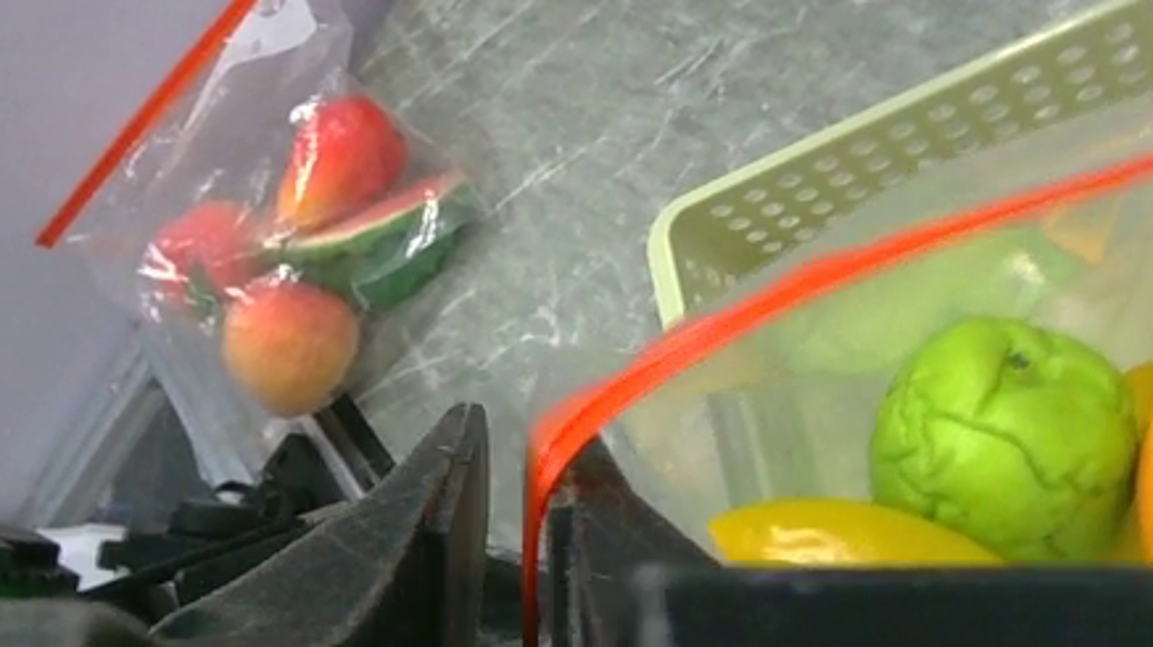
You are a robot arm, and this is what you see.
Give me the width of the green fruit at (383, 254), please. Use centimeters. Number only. 5.0
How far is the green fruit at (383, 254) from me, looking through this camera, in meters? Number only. 0.558
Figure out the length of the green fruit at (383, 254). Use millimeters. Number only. 94
